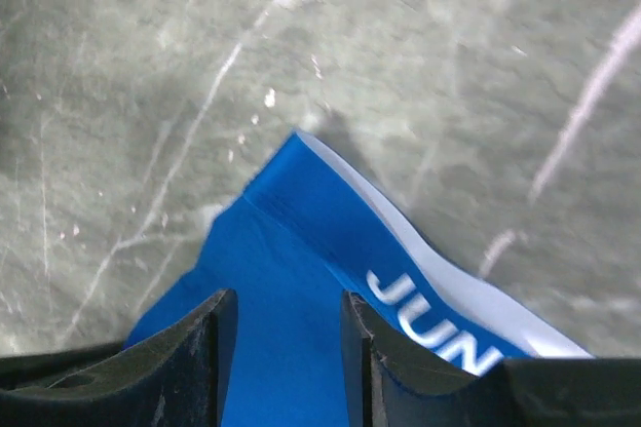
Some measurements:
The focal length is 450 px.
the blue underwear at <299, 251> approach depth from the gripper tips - 3 centimeters
